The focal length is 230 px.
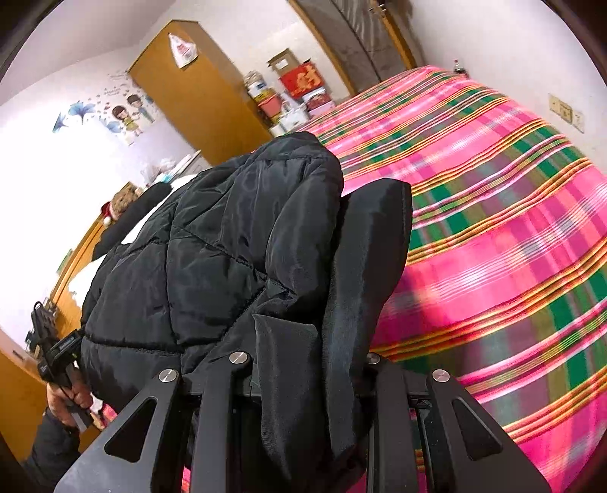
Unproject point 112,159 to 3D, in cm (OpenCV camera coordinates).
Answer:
(-158.7, -79.8, 134.7)

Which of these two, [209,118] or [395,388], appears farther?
[209,118]

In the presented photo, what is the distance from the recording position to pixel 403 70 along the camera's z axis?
199.3cm

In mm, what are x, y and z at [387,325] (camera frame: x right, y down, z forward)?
(109, 91, 274)

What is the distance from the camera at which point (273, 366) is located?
7.1 cm

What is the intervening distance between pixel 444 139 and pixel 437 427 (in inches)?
20.99

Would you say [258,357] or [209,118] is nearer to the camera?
[258,357]

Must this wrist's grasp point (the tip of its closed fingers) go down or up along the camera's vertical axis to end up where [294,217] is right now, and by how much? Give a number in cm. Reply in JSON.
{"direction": "up", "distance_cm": 5.3}

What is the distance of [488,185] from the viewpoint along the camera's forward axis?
27.4cm

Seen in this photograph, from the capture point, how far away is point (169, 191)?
1038 mm

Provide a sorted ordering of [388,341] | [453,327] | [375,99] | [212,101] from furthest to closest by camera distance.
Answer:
[212,101], [375,99], [388,341], [453,327]

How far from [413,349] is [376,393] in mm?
214

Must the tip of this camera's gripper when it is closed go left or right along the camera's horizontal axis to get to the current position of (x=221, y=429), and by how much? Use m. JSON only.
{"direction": "left", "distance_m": 0.022}

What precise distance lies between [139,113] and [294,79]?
165.7cm

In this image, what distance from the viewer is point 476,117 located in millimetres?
345

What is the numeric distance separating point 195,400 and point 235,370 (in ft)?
0.06

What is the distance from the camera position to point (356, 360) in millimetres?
70

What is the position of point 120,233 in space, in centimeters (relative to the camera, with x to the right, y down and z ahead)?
(-83.5, -9.9, 83.9)

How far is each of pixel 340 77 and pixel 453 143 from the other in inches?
93.76

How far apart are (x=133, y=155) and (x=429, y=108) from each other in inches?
86.30

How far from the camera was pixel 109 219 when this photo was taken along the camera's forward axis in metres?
1.16

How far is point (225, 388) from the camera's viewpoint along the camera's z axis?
0.207 ft

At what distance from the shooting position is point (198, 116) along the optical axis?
194.9 cm

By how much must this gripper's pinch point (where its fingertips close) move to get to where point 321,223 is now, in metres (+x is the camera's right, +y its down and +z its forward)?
(0.007, -0.049, -0.032)

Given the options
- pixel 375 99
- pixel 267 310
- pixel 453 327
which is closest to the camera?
pixel 267 310

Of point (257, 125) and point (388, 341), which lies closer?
point (388, 341)

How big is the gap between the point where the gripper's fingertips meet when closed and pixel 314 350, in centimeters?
5.3
